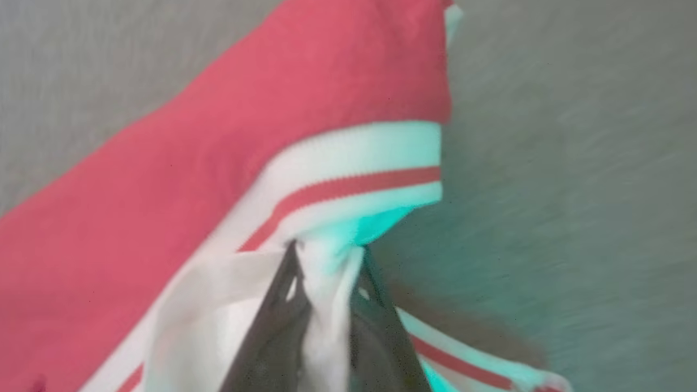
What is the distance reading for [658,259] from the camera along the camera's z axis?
0.425ft

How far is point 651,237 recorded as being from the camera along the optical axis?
0.429 feet

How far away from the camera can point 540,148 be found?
14.1 centimetres

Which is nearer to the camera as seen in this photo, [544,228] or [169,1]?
[544,228]

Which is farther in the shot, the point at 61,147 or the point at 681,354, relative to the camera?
the point at 61,147

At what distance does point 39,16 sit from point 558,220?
24.9 centimetres

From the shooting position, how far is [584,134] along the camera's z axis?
5.49 inches

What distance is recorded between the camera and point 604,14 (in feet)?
0.478

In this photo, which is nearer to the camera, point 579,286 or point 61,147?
point 579,286

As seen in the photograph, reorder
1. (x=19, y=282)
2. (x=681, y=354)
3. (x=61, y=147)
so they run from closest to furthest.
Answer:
1. (x=681, y=354)
2. (x=19, y=282)
3. (x=61, y=147)

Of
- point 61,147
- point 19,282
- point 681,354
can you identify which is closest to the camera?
point 681,354

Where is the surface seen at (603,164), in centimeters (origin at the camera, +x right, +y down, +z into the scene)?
(8.4, -1.0, 13.7)

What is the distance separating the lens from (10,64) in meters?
0.187

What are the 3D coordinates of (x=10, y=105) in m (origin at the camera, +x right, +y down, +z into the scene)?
(-0.163, -0.044, 0.182)

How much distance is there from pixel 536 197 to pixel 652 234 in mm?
36

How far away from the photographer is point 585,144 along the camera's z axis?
0.139 metres

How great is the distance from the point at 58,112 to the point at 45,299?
0.085 m

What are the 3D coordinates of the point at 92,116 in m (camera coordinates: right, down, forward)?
(-0.113, -0.035, 0.171)

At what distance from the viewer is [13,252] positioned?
0.504ft

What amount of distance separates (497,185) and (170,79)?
137mm

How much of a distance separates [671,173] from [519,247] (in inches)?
2.08

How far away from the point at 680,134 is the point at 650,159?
0.041 feet

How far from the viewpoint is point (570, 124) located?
5.54 inches
